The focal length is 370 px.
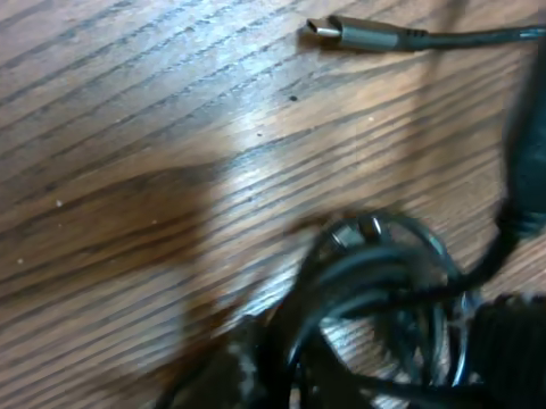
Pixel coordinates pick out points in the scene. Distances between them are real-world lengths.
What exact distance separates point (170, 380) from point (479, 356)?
0.10m

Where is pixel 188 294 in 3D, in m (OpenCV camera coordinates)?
(-0.027, 0.029, 0.120)

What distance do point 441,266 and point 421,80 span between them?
69 mm

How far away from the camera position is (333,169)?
126 mm

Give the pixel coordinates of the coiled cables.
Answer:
(375, 267)

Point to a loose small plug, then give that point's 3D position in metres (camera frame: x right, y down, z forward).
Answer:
(357, 32), at (0.027, -0.055, 0.116)

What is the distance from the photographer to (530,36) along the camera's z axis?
13.7cm

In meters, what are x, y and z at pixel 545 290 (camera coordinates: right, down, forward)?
(0.125, 0.039, 0.164)

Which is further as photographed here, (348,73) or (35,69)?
(348,73)

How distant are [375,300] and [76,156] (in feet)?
0.34

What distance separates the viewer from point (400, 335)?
0.14 m

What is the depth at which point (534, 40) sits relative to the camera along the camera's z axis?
0.14 metres

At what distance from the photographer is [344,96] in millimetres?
122

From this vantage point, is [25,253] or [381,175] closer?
[25,253]

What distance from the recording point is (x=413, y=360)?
0.14 metres

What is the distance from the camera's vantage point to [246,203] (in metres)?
0.12

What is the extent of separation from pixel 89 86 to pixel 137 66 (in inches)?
0.55

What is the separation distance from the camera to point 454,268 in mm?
142
